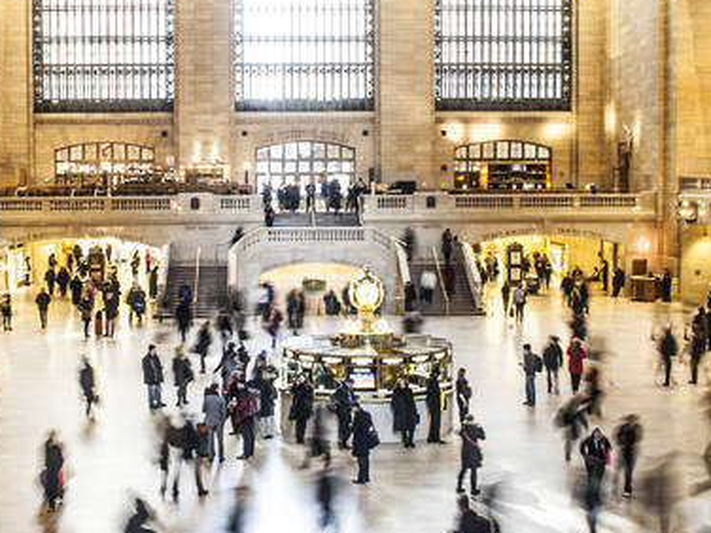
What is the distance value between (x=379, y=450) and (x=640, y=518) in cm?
434

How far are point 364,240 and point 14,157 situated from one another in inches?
642

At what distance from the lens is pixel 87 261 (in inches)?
1558

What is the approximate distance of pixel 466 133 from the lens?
44.3 m

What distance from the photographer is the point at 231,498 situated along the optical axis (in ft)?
46.1

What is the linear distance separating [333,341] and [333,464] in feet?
9.02

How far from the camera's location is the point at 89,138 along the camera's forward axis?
43643mm

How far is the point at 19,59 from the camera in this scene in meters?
42.7

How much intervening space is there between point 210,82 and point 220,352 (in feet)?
64.8

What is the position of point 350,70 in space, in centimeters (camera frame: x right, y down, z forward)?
(-18, -740, 4418)

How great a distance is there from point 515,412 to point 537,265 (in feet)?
68.9

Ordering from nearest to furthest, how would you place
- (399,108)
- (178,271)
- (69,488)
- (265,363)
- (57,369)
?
(69,488)
(265,363)
(57,369)
(178,271)
(399,108)

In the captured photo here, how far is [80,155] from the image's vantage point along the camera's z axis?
43.9 meters

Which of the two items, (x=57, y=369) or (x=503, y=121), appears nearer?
(x=57, y=369)

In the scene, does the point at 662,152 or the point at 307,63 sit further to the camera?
the point at 307,63

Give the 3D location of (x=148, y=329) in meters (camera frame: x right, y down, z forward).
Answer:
(-5.09, 1.56, 28.56)

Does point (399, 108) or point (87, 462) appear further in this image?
point (399, 108)

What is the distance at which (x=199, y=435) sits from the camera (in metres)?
14.2

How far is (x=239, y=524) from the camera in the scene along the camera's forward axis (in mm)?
10864

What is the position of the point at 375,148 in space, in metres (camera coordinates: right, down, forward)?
(0.74, -4.43, 43.84)

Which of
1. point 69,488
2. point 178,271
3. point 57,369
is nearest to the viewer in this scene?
point 69,488

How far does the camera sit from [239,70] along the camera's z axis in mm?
43863

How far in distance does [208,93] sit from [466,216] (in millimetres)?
11998
